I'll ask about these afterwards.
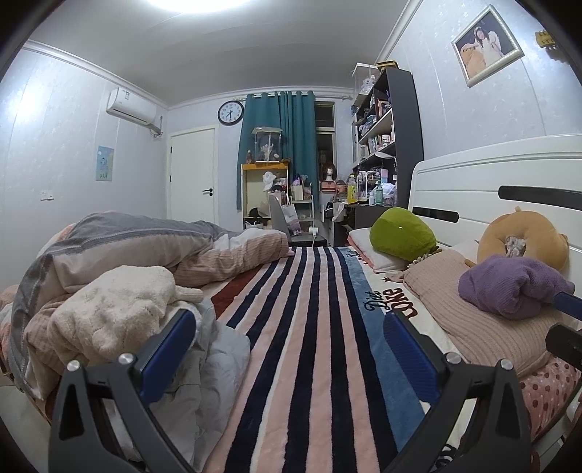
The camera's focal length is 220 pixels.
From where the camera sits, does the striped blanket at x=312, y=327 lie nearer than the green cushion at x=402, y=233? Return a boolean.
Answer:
true
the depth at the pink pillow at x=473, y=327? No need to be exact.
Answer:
358 mm
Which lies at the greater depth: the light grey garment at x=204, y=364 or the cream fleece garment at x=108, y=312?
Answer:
the light grey garment
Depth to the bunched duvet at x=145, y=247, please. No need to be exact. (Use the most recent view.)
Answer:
515 mm
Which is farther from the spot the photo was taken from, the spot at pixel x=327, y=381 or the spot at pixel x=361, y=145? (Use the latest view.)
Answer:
the spot at pixel x=361, y=145
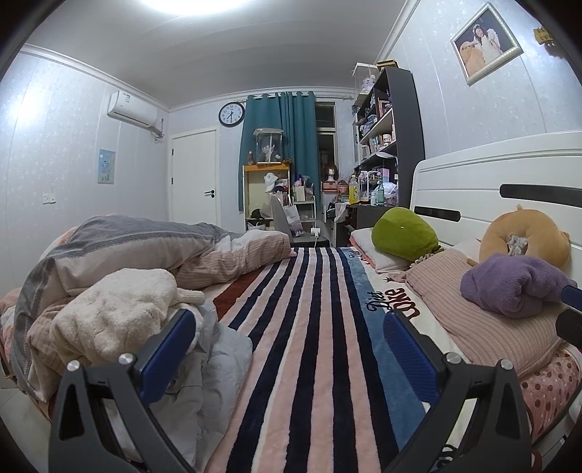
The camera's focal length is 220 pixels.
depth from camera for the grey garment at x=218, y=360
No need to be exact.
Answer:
356 mm
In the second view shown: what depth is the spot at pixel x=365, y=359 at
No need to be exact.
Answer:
416 mm
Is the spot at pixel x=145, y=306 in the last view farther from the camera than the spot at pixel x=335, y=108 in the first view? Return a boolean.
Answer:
false
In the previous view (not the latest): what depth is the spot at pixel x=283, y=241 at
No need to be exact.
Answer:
1148 mm
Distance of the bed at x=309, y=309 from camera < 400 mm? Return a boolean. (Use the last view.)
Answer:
false
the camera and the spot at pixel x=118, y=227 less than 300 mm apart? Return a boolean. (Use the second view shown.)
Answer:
false
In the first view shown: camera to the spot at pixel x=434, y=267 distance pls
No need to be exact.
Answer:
691 mm
